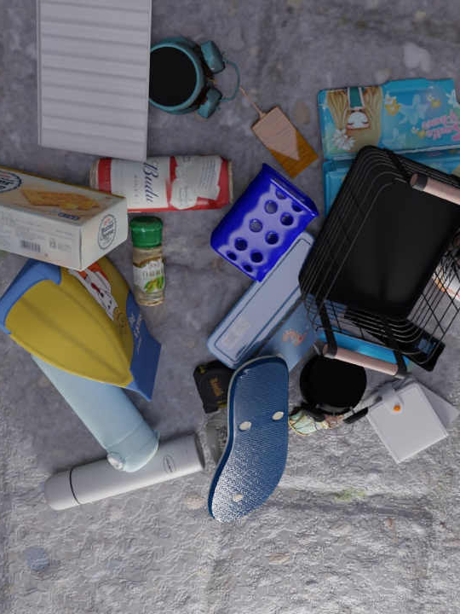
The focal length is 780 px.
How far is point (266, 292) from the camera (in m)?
1.016
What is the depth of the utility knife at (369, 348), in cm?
108.0
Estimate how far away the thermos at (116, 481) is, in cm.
109.9
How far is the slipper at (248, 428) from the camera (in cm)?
108.0
